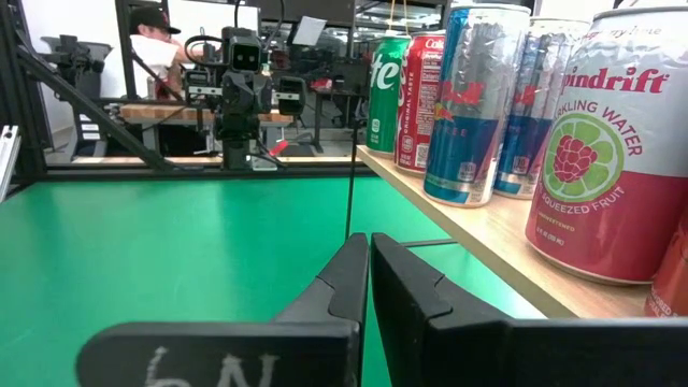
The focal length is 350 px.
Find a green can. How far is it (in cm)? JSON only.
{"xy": [385, 68], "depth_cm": 35.7}
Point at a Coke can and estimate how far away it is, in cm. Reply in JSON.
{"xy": [421, 62], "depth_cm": 29.4}
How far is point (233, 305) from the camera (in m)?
0.38
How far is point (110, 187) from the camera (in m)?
0.71
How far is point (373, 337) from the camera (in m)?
0.35
